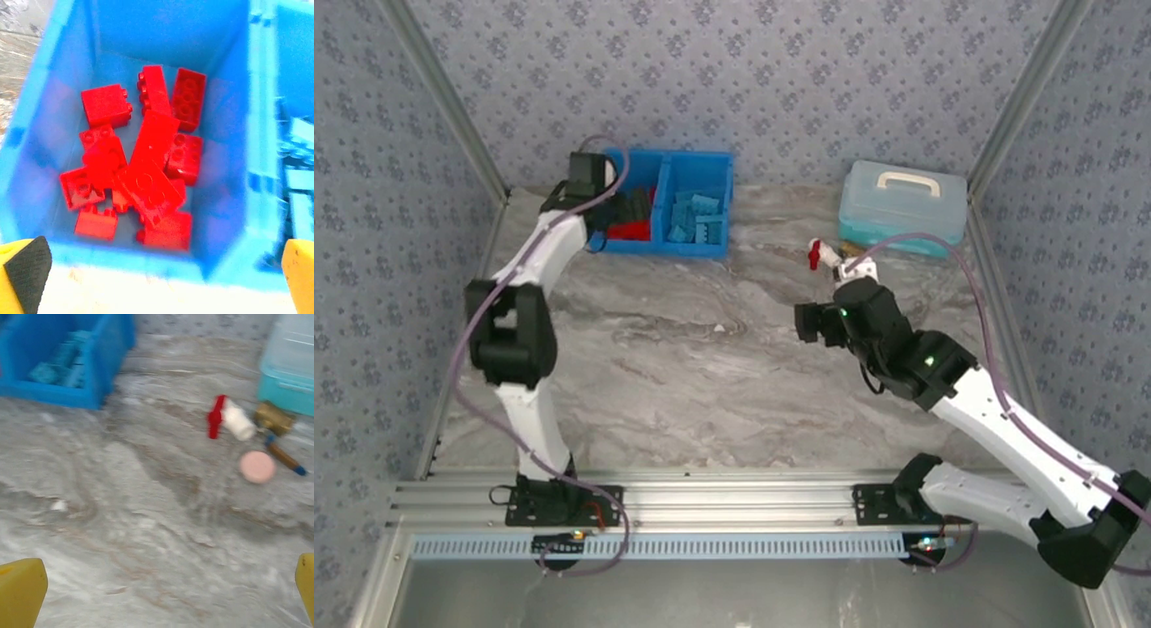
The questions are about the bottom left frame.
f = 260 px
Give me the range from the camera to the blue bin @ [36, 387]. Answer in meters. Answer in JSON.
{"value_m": 0.422}
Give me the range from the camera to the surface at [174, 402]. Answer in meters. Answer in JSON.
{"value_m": 0.453}
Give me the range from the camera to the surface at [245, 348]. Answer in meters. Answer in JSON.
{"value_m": 0.507}
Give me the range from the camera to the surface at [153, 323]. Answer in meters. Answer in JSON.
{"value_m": 0.552}
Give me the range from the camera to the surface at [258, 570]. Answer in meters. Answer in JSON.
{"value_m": 0.308}
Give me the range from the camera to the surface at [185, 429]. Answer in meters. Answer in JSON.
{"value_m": 0.422}
